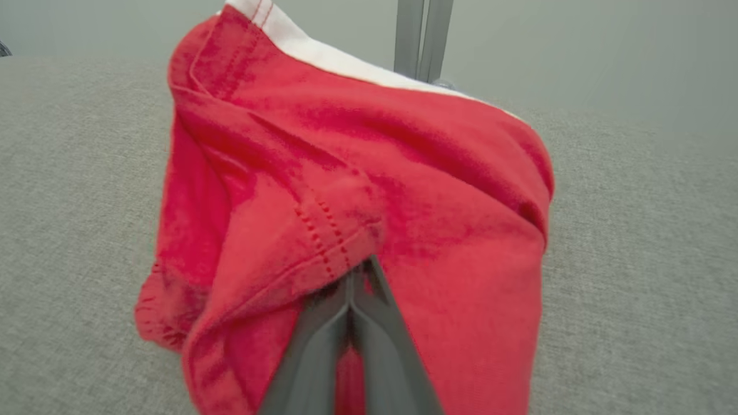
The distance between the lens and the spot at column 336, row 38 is 57.2 cm.
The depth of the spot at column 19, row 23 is 70.6 cm.
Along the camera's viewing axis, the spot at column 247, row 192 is 11.1 cm out.
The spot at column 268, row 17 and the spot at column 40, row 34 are 95.0 cm apart.
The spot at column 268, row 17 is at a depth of 15.1 cm.
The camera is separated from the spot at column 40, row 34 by 71.8 cm.
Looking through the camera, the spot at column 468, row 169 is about 12.0 cm away.
